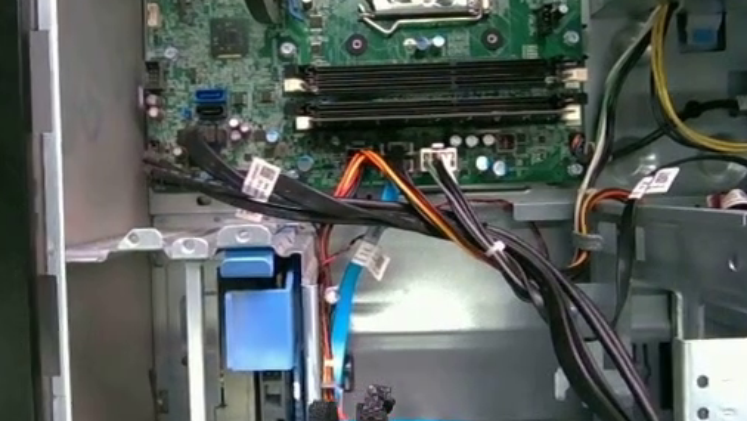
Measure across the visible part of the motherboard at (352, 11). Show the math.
Actual size ≈ 24.4 cm
Opposite edges: (145, 11), (580, 11)
Apparent size = 580 − 145 = 435 px
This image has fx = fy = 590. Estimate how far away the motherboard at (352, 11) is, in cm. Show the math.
Distance = focal length × actual size ÷ apparent size = 590 × 24.4 ÷ 435 = 33.1 cm
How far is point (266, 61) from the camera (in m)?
0.329
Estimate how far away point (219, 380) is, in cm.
19.6
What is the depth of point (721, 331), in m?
0.210
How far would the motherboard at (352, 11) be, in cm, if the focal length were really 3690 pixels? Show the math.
Distance = focal length × actual size ÷ apparent size = 3690 × 24.4 ÷ 435 = 207.0 cm
